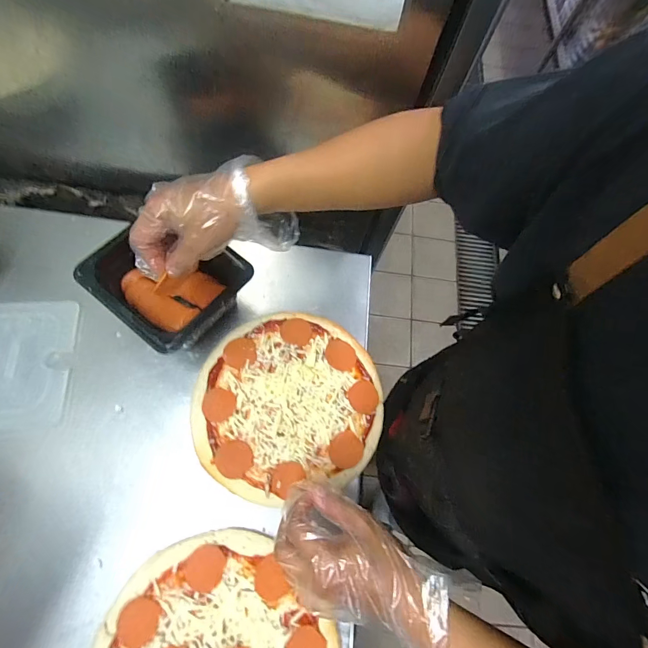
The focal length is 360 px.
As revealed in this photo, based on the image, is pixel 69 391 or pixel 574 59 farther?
pixel 574 59

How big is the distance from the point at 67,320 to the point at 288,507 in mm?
408

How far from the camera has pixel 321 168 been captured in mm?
355

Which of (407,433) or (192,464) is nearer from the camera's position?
(407,433)

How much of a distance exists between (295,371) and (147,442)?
0.720 feet

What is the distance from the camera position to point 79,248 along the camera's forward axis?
57.1 centimetres

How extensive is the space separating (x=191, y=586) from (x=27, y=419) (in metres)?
0.300

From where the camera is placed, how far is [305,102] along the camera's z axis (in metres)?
0.637

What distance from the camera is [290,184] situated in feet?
1.174

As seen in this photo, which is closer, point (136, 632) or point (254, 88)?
point (136, 632)

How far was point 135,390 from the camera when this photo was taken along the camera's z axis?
505mm

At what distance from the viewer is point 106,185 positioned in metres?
0.613

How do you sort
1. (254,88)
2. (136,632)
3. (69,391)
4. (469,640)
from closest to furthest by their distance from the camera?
(469,640) < (136,632) < (69,391) < (254,88)

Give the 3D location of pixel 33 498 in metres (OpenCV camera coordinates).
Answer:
(-0.362, 0.217, 0.452)

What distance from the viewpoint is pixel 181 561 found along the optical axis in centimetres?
42.5

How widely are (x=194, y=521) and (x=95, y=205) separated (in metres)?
0.551

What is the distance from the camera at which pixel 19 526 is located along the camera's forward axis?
1.453 ft

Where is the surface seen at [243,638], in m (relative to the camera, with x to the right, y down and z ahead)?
(-0.089, 0.346, 0.400)

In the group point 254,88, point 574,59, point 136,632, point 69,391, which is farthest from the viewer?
point 574,59

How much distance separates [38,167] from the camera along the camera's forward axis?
0.584 meters

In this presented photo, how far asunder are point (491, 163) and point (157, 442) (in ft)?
1.662

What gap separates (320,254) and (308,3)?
1.086ft

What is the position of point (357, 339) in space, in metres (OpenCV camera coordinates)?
(0.051, 0.024, 0.557)
